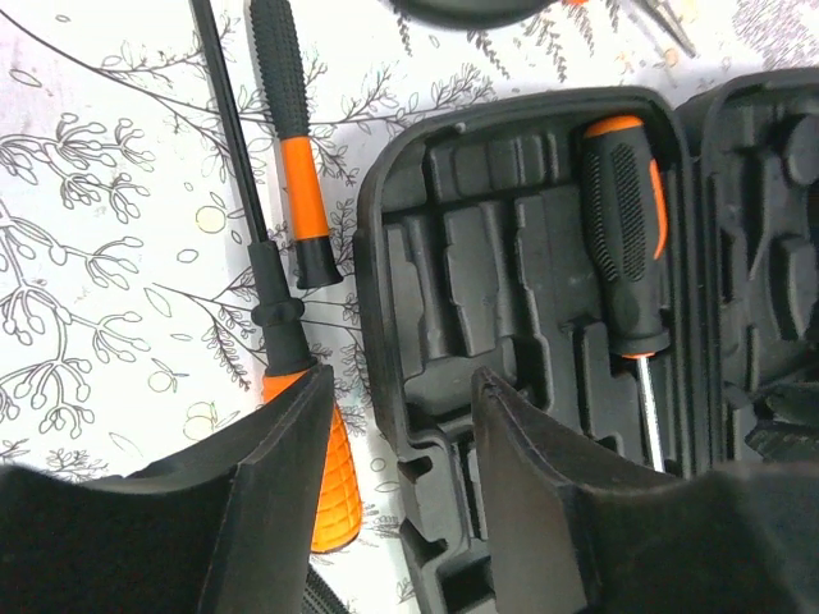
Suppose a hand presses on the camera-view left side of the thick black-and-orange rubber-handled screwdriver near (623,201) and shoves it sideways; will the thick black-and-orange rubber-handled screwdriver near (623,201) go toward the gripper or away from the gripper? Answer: away from the gripper
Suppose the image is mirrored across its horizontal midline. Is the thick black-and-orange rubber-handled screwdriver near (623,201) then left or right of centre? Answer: right
